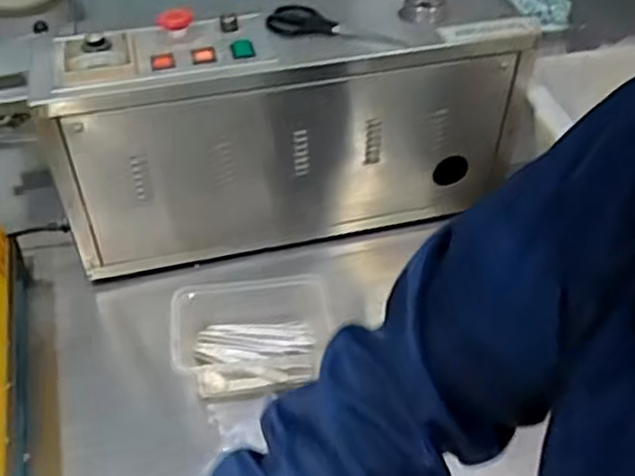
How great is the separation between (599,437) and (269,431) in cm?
20.2

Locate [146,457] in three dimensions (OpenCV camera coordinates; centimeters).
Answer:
(-16.9, 21.8, 69.8)

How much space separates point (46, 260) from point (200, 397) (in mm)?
294

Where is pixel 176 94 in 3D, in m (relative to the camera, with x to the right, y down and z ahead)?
(-0.140, -0.143, 0.705)

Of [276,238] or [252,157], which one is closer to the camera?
[252,157]

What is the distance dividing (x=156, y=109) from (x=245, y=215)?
183mm

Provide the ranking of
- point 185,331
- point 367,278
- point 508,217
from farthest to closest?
point 367,278 → point 185,331 → point 508,217

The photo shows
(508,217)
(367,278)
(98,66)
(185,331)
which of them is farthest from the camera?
(367,278)

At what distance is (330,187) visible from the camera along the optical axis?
2.789 ft

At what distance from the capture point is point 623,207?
265mm

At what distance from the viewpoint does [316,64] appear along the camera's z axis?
0.73 meters

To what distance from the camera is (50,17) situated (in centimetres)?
209.5

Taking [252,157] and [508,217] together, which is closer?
[508,217]

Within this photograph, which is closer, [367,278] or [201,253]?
[201,253]

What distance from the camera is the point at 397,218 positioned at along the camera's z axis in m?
0.91

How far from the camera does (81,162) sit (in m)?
0.72

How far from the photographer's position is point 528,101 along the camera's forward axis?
826mm

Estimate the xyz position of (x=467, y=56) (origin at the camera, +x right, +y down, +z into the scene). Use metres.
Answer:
(0.160, -0.194, 0.765)

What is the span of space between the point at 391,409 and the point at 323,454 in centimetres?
4.5

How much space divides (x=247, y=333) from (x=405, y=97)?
1.031 ft

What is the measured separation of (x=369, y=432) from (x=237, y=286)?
0.40 m

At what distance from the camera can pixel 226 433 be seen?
702 millimetres

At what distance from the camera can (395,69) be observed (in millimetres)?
754
